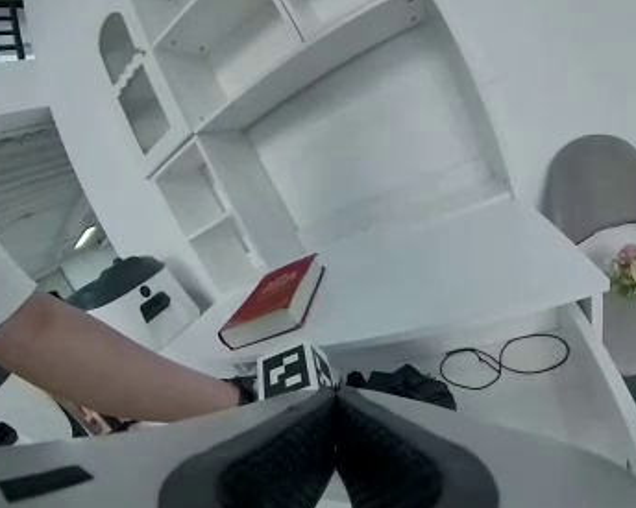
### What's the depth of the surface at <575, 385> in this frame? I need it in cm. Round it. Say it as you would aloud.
twenty-five centimetres

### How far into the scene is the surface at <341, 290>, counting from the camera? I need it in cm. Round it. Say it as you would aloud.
fifty-seven centimetres

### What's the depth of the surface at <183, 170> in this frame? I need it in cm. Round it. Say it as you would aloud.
ninety-seven centimetres

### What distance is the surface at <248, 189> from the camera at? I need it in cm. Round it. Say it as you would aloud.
eighty-nine centimetres

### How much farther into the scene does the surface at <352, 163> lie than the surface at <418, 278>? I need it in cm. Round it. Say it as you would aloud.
forty-two centimetres

